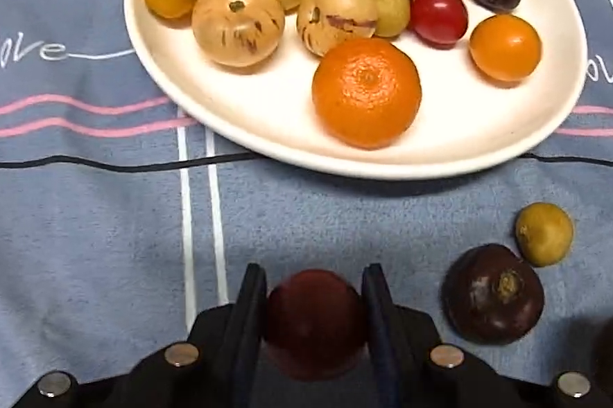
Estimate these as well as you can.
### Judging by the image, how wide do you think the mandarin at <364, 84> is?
approximately 1.7 in

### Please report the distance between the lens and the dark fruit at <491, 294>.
approximately 5.8 in

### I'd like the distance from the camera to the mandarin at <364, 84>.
approximately 6.3 in

